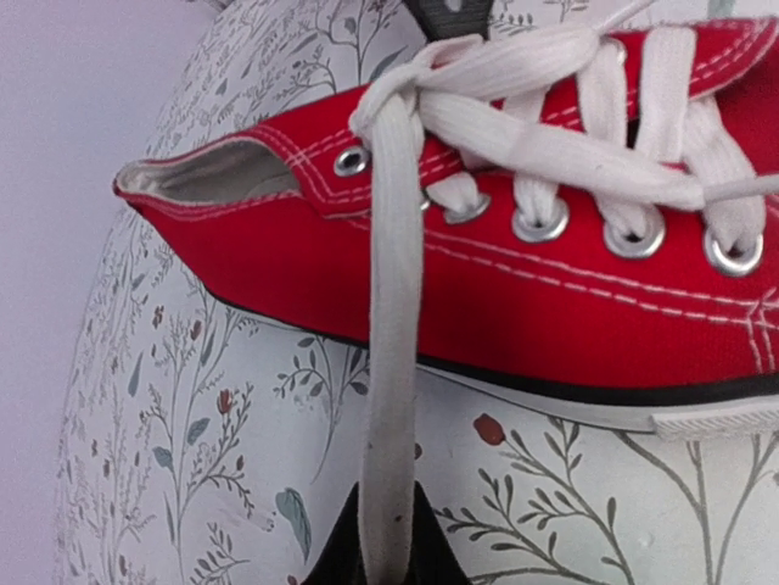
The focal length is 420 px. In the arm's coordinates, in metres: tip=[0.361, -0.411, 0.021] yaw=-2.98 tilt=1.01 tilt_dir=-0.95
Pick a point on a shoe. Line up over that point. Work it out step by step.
Shoe: pixel (577, 179)
Where the gripper would land: (421, 492)
Error right in the picture: about 0.059 m
Error up in the picture: about 0.048 m
Picture right, in the arm's axes = (cos(yaw), sin(yaw)) = (cos(-2.98), sin(-2.98)) = (-0.987, -0.161)
Picture up, in the arm's axes = (-sin(yaw), cos(yaw)) = (0.161, -0.987)
Move = error right * picture right + error up * picture up = 0.059 * (-0.987, -0.161) + 0.048 * (0.161, -0.987) = (-0.051, -0.057) m
New position = tip + move = (0.361, -0.411) + (-0.051, -0.057) = (0.310, -0.468) m
Length of the move = sqrt((-0.051)^2 + (-0.057)^2) = 0.076 m
Already lined up (within 0.02 m)? 0.076 >= 0.02, so no
